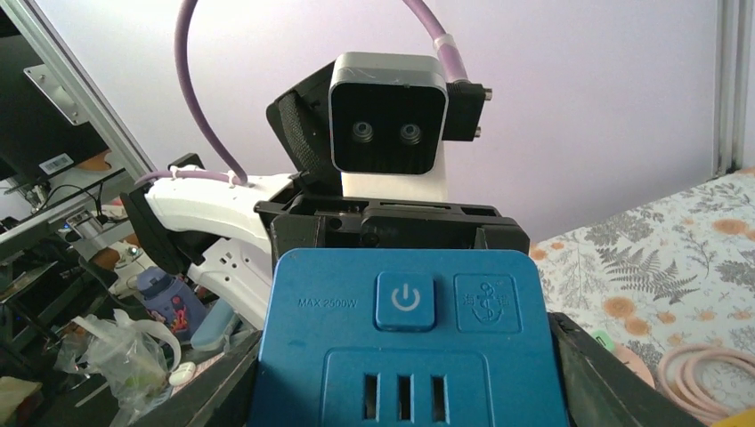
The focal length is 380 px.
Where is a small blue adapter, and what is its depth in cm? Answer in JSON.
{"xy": [407, 342], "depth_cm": 7.7}
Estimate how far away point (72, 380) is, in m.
2.604
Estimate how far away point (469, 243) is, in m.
0.161
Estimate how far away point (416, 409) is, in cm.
7.1
